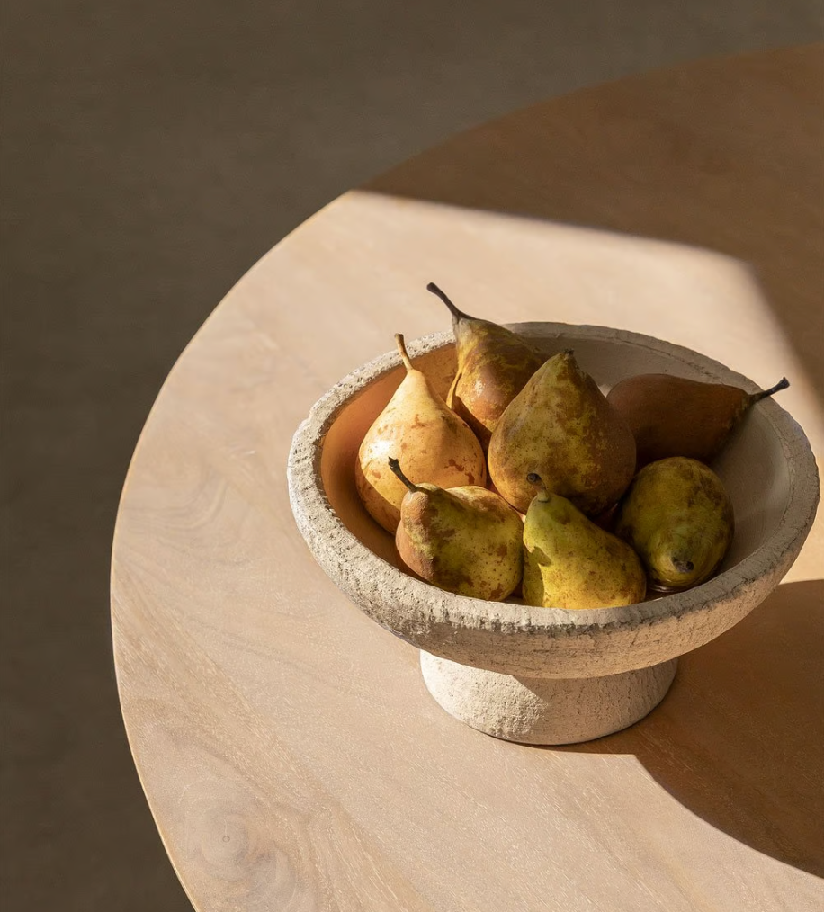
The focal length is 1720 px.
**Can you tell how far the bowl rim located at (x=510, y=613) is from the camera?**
32.8 in

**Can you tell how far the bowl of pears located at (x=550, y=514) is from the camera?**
34.7 in

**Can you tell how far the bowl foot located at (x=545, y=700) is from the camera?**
37.7 in

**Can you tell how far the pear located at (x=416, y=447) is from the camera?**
36.9 in

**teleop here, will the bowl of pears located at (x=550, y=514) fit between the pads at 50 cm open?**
Yep

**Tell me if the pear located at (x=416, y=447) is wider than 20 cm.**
Nope

